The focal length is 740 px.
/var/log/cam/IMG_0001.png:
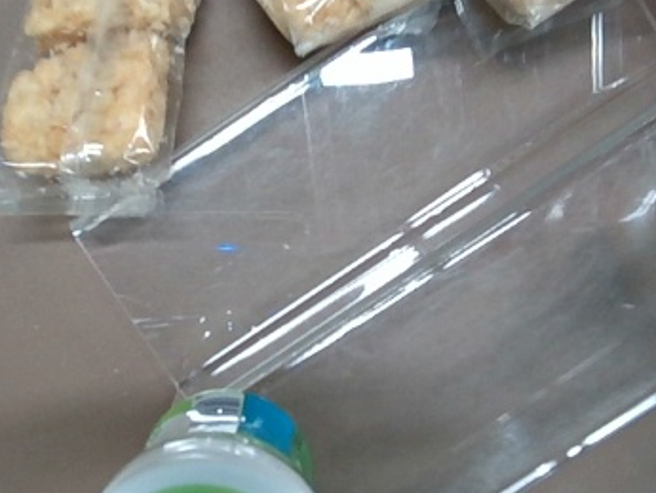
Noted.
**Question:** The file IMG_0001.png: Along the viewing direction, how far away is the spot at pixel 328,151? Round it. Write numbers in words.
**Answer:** thirty-one centimetres

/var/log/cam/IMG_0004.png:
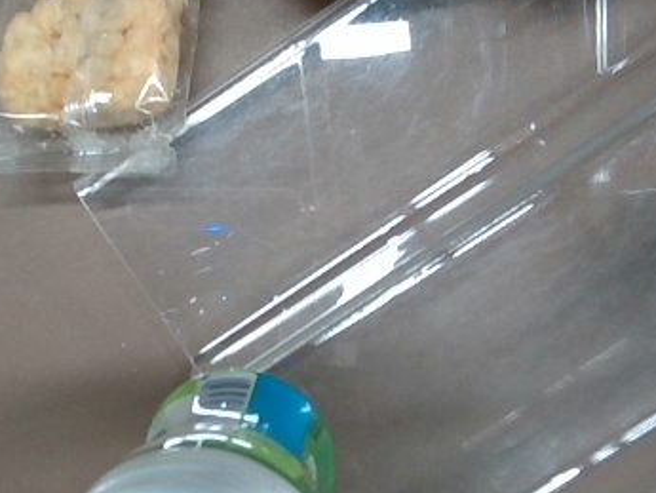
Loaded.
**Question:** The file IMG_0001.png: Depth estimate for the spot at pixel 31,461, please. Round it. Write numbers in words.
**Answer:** thirty centimetres

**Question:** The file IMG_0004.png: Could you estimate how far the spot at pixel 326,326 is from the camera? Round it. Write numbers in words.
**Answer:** twenty-nine centimetres

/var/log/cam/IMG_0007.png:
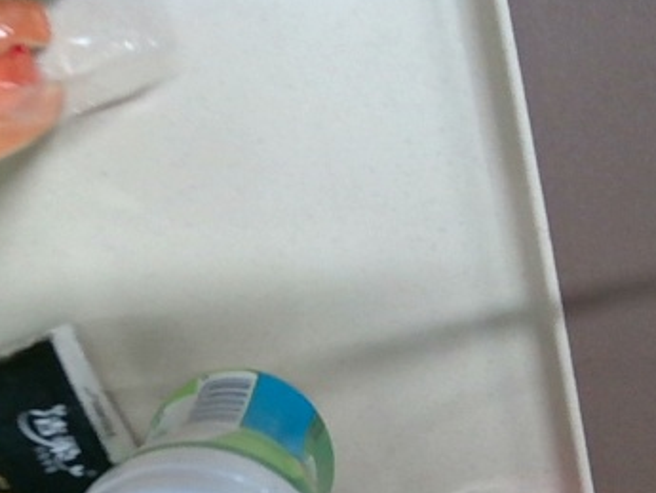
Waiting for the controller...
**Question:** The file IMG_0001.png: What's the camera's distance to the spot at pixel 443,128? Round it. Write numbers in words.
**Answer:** thirty-two centimetres

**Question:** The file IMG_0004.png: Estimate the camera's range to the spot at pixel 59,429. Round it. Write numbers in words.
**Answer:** twenty-eight centimetres

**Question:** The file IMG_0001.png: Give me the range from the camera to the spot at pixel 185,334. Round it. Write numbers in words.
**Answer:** thirty-one centimetres

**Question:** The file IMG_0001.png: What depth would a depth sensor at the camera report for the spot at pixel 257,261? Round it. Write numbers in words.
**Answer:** thirty-one centimetres

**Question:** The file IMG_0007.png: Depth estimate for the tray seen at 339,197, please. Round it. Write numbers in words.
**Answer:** twenty-two centimetres

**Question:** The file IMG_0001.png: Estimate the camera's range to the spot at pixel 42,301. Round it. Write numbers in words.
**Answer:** thirty centimetres

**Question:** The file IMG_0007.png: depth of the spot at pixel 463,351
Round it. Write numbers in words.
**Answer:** twenty-three centimetres

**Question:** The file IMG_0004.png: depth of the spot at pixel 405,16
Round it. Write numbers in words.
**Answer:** twenty-nine centimetres

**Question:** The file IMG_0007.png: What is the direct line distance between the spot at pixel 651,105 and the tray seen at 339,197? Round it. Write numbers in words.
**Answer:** nine centimetres

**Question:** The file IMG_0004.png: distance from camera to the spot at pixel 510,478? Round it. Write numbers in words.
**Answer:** thirty centimetres

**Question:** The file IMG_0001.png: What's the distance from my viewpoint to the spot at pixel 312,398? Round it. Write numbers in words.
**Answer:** thirty-one centimetres

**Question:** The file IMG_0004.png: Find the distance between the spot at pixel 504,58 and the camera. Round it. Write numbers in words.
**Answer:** twenty-nine centimetres

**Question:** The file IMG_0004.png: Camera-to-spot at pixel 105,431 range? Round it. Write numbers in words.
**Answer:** twenty-eight centimetres

